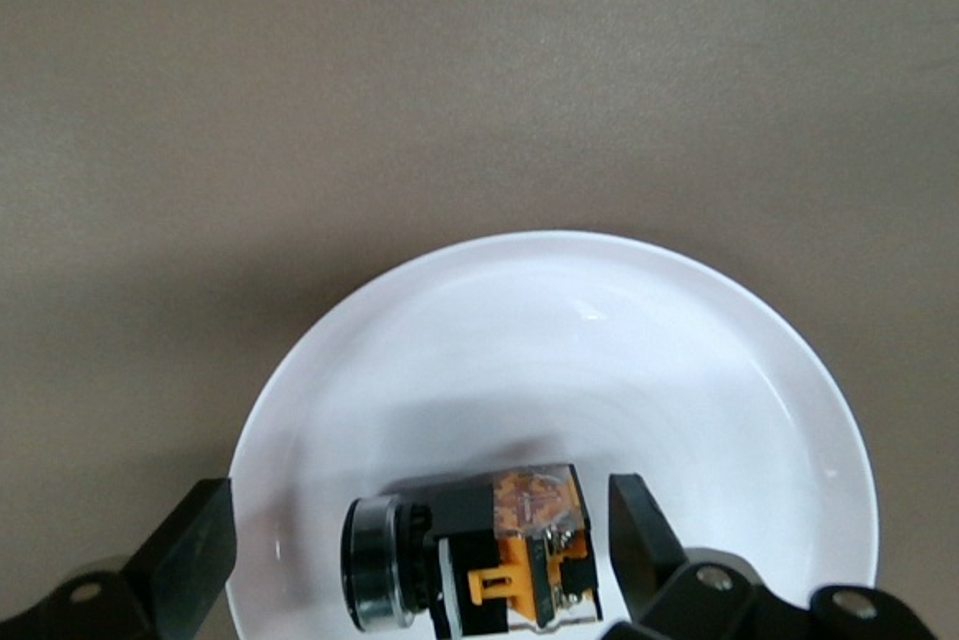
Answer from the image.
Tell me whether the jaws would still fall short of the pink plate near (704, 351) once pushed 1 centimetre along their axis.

yep

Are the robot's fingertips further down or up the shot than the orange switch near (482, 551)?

The robot's fingertips are further up in the shot.

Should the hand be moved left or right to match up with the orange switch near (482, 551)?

I'm going with right.

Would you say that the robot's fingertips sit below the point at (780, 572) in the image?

Nope.

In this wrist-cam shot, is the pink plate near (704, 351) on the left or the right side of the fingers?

right

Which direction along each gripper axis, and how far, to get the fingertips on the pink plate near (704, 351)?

The gripper should go 8.2 cm right, 2.9 cm up and 2.4 cm forward.

